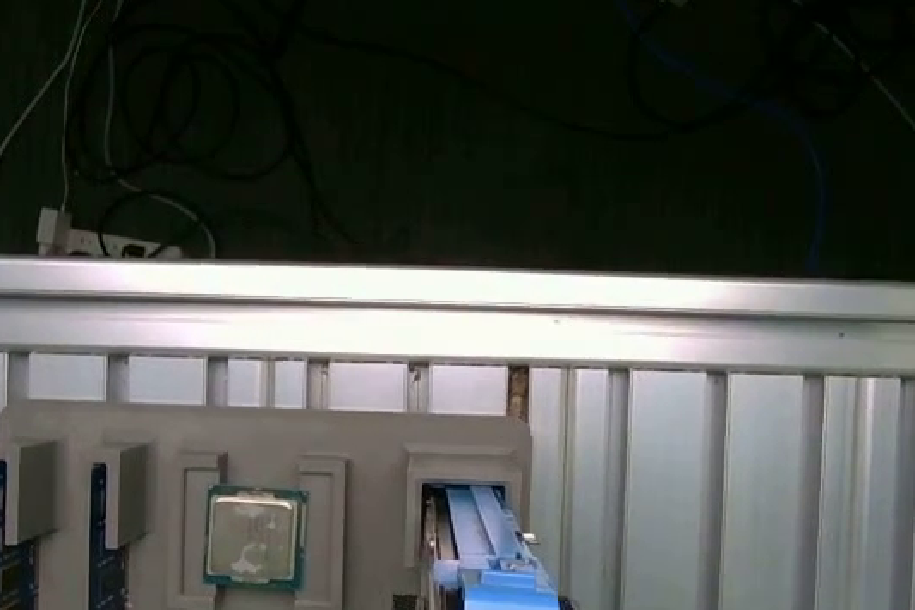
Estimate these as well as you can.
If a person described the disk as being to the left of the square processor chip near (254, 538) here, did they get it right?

no

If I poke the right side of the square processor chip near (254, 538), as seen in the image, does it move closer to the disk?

no

